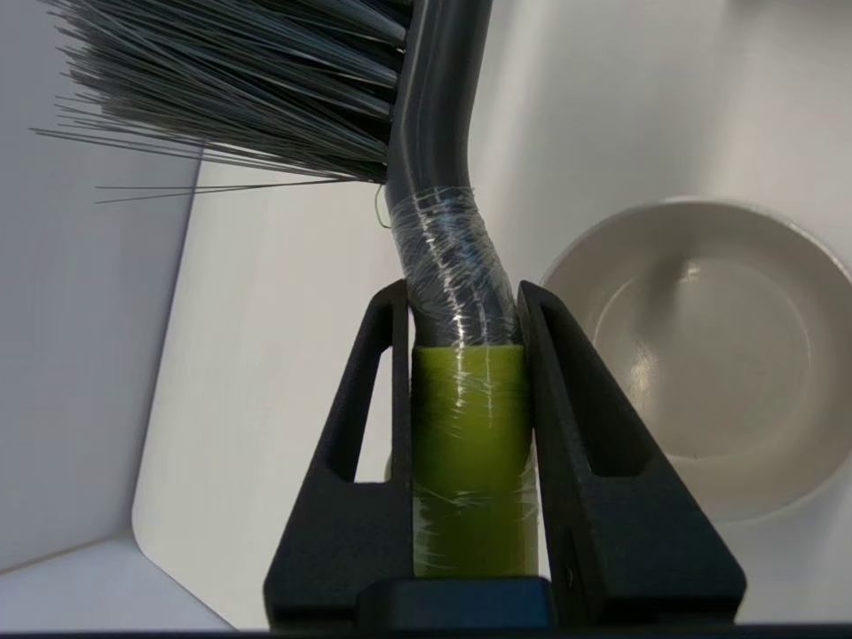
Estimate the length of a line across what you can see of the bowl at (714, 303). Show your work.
Actual span ≈ 12.6 cm
Opposite edges: (644, 205), (834, 473)
Span in the image = sqrt((834 - 644)^2 + (473 - 205)^2) = 329 px
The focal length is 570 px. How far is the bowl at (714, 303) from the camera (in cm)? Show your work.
Distance from the camera = focal length * actual span / span in the image = 570 * 12.6 / 329 = 21.8 cm
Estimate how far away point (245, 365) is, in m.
0.394
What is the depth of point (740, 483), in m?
0.237
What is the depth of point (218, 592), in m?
0.404
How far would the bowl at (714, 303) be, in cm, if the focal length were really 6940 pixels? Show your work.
Distance from the camera = focal length * actual span / span in the image = 6940 * 12.6 / 329 = 265.8 cm
